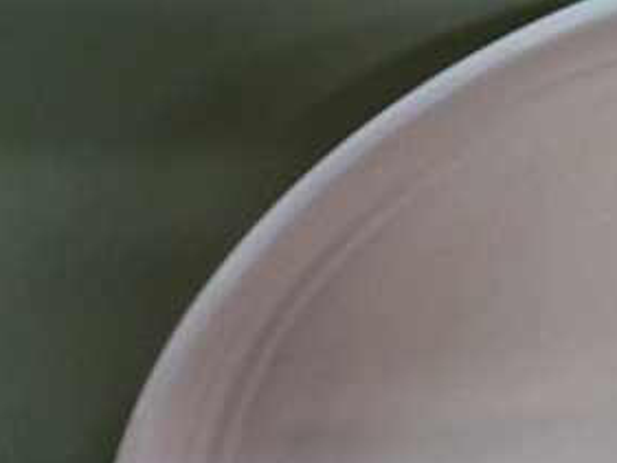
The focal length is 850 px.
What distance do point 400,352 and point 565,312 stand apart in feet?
0.09

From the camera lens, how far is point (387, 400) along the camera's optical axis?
14.7cm

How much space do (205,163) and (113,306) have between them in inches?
1.10

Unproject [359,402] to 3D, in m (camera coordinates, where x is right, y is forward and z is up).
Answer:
(0.008, 0.145, -0.029)

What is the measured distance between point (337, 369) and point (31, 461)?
0.06 m

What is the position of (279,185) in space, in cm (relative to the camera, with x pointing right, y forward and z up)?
(-0.5, 13.3, 0.7)

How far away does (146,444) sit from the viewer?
5.01 inches

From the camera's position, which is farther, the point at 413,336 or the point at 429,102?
the point at 413,336

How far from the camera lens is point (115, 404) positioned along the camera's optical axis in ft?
0.46

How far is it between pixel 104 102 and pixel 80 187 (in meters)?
0.01

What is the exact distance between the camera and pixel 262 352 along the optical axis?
0.444ft

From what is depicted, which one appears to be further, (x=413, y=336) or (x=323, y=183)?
(x=413, y=336)

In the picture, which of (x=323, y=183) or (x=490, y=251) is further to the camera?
(x=490, y=251)

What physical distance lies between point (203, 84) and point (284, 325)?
40mm

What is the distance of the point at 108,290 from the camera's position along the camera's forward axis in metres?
0.13

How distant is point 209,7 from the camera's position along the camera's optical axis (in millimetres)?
122

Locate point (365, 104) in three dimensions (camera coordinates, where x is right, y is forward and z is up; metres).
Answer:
(0.008, 0.131, 0.019)

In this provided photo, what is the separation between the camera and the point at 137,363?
5.48 inches

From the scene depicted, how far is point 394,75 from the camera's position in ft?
0.43

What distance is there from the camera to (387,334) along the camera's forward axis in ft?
0.47

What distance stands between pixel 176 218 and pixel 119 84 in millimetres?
22
